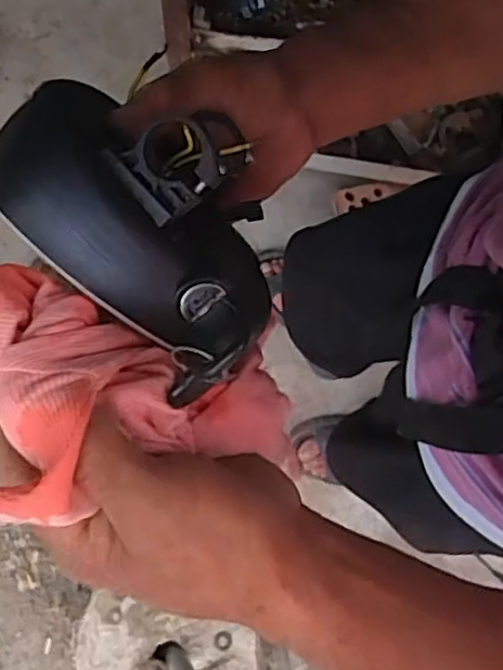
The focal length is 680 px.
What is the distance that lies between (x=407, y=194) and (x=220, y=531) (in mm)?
602

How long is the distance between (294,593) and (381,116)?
26.0 centimetres

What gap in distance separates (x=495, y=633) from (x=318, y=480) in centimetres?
109.3

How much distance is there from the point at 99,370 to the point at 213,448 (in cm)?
7.3

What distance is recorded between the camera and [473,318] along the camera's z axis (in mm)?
472

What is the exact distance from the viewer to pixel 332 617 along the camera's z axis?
10.76 inches

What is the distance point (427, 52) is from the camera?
376 millimetres

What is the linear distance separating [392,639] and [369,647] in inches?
0.44

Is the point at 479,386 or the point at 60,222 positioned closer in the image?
the point at 60,222

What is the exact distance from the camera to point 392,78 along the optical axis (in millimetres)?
372

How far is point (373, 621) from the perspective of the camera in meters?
0.282

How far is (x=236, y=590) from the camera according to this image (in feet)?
0.837

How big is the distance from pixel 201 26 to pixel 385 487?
64.5cm

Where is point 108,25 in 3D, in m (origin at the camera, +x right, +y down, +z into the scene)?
(-0.312, -0.679, 1.389)

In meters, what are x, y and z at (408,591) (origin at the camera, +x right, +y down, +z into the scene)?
(0.062, 0.102, 0.300)

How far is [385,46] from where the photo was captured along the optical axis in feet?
1.200

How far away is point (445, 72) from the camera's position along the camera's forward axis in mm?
385

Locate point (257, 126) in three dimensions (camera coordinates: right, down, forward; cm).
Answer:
(0.3, -10.6, 33.2)

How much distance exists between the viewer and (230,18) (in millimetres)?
979
